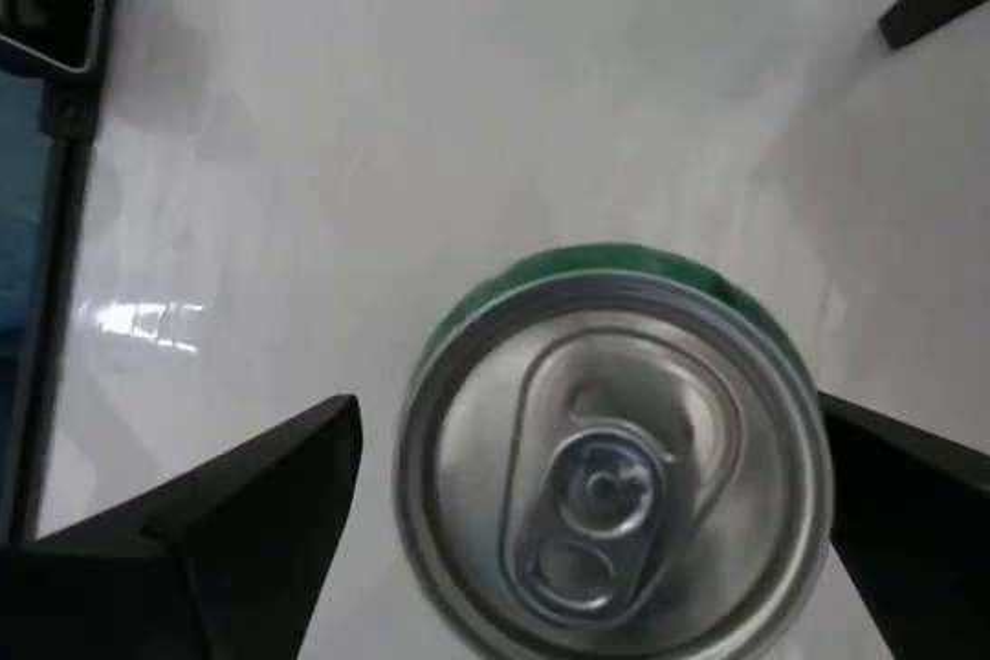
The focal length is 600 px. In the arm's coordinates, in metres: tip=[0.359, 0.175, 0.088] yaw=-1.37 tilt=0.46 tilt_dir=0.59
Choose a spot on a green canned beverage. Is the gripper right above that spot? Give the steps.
Green canned beverage: at (616, 479)
Where the gripper would land: (575, 431)
Gap right in the image ≈ 0.007 m
Gap up in the image ≈ -0.004 m
Image right, in the arm's axes = (cos(yaw), sin(yaw)) = (cos(-1.37), sin(-1.37)) = (0.199, -0.980)
Image up, in the arm's axes = (-sin(yaw), cos(yaw)) = (0.980, 0.199)
Move = gap right * image right + gap up * image up = 0.007 * (0.199, -0.980) + (-0.004) * (0.980, 0.199) = (-0.003, -0.008) m
Target = tip + move = (0.359, 0.175) + (-0.003, -0.008) = (0.356, 0.167) m
Distance to move = sqrt((-0.003)^2 + (-0.008)^2) = 0.009 m
Lined up (within 0.02 m)? 0.009 < 0.02, so yes
